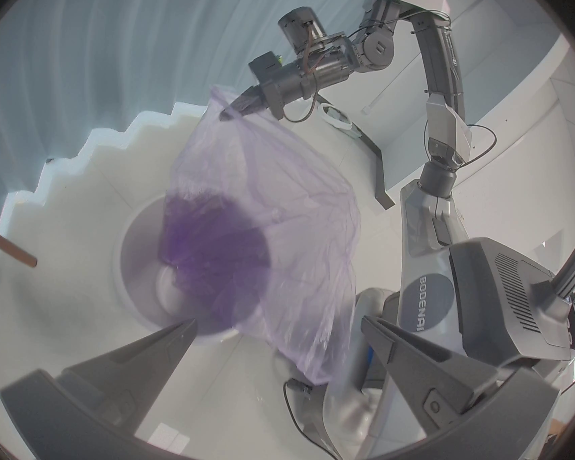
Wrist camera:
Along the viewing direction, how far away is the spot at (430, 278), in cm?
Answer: 18.0 centimetres
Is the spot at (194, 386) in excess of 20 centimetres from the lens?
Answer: yes
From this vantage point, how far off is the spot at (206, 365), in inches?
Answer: 12.4 inches
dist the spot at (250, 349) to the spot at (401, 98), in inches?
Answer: 98.9 inches
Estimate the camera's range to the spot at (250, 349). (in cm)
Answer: 38.6 centimetres
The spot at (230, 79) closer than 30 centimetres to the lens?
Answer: no
